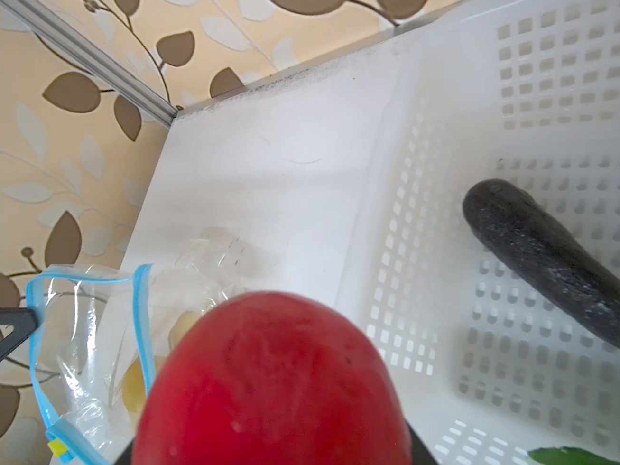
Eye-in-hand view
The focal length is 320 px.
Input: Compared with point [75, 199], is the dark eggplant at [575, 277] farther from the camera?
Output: no
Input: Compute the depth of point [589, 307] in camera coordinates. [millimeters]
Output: approx. 194 millimeters
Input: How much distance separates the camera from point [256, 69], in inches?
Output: approx. 21.0 inches
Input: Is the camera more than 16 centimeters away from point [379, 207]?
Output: yes
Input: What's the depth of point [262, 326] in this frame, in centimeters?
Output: approx. 6.5 centimeters
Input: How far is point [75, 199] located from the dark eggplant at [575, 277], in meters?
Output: approx. 0.711 meters
